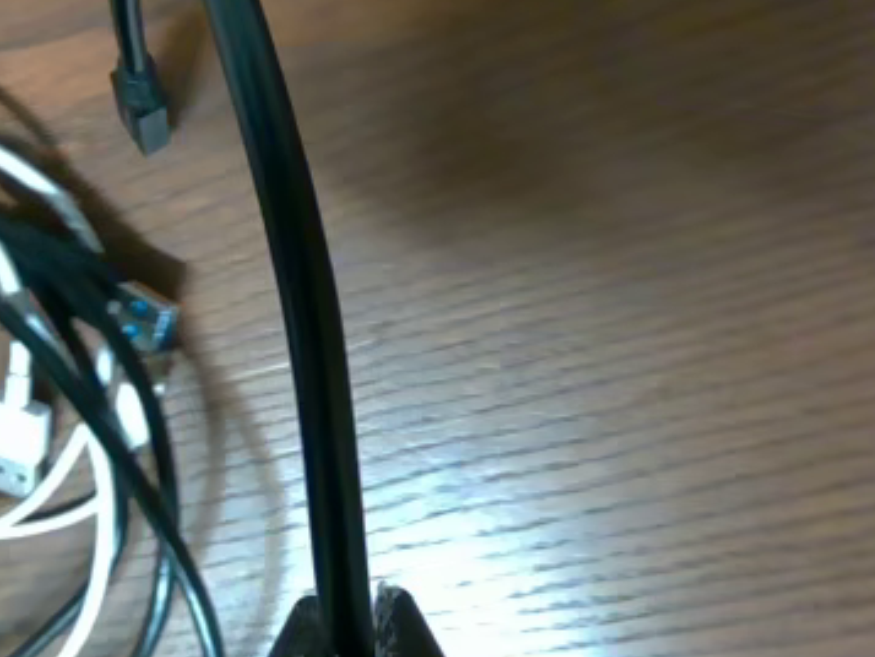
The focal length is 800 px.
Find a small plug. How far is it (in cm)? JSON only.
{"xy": [138, 91], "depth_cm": 16.0}
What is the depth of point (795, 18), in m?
0.144
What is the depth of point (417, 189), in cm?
16.2
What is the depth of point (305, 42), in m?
0.160
